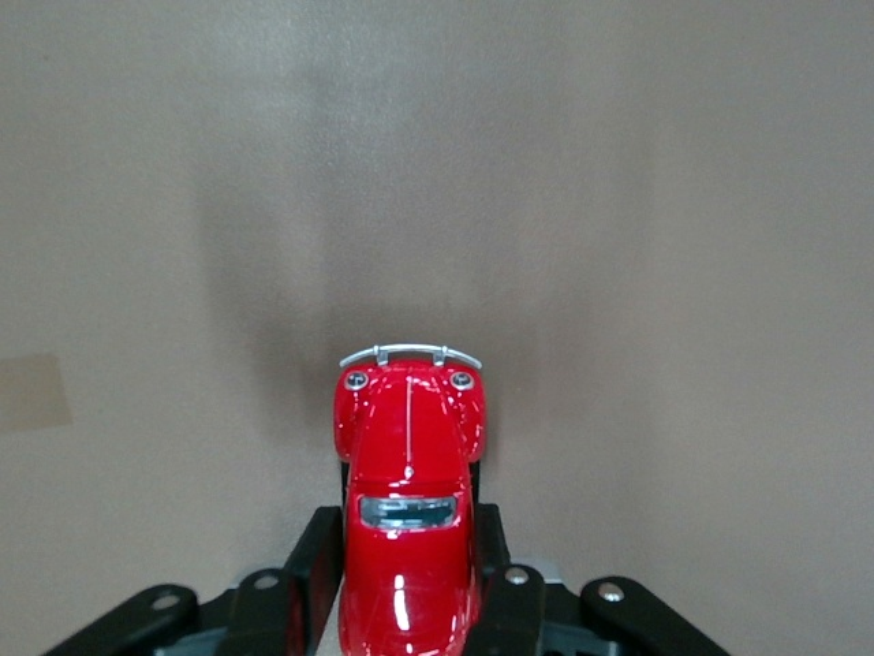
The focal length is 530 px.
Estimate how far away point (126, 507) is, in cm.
17.1
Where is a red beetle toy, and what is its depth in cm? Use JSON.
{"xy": [407, 513], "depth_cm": 13.1}
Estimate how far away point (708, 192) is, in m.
0.170
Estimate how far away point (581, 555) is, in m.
0.185
